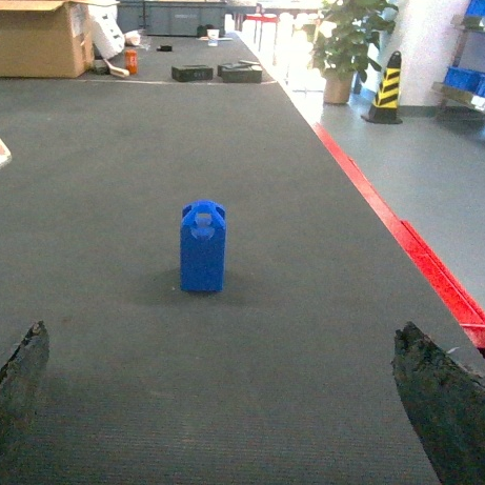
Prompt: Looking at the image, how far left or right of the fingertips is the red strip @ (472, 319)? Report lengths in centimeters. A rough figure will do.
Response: right: 29

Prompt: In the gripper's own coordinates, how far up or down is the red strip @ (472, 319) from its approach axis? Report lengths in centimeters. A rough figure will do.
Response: down: 22

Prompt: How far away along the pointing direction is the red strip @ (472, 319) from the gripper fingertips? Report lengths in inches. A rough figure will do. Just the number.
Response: 10

